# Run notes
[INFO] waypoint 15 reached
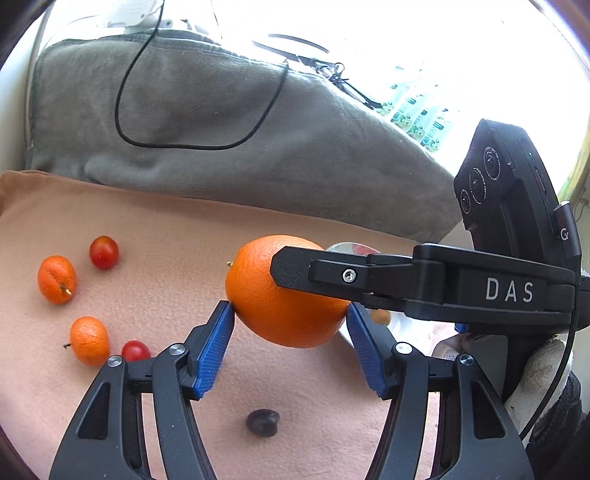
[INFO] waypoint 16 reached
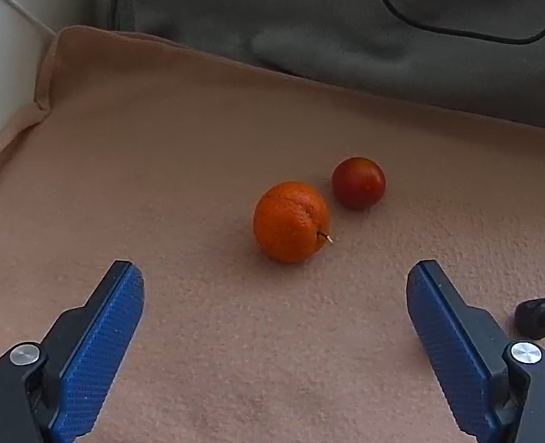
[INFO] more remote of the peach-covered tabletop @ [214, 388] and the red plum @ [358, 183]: red plum
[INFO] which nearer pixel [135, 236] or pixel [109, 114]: pixel [135, 236]
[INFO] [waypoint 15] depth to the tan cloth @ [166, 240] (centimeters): 21.3
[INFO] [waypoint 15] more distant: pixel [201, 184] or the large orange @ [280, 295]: pixel [201, 184]
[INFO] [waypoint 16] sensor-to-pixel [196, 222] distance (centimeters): 23.1
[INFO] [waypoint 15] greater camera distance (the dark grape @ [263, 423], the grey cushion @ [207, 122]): grey cushion
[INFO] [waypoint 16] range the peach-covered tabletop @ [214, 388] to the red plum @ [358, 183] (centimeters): 13.7
